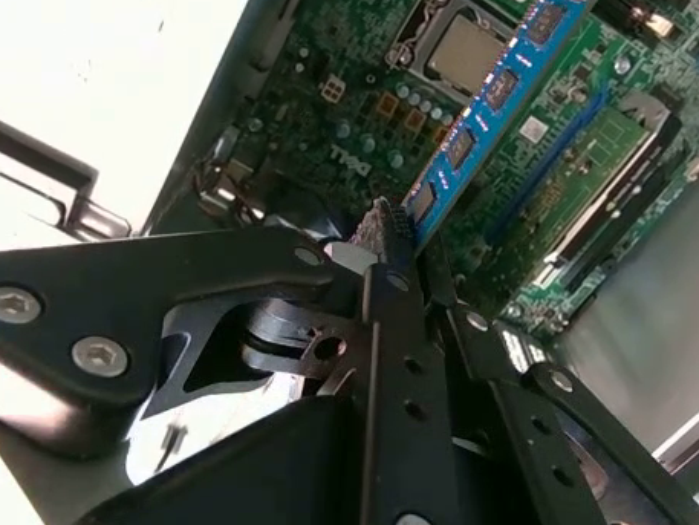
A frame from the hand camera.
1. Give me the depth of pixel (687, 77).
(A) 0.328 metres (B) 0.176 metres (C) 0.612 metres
A
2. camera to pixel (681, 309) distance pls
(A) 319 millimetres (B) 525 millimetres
A
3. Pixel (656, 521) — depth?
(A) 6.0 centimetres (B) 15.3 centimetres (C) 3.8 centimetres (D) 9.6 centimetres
D
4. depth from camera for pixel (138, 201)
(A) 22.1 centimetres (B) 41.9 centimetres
A
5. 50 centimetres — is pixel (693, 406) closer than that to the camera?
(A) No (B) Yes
B
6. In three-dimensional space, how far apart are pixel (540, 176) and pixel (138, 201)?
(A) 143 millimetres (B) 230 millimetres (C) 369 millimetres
B
